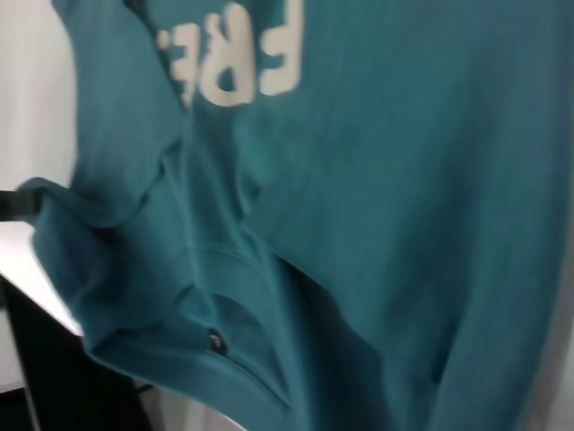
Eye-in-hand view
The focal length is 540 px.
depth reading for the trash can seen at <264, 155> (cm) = not visible
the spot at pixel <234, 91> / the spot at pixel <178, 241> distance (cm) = 11.3
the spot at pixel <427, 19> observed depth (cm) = 21.0
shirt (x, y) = <404, 180>
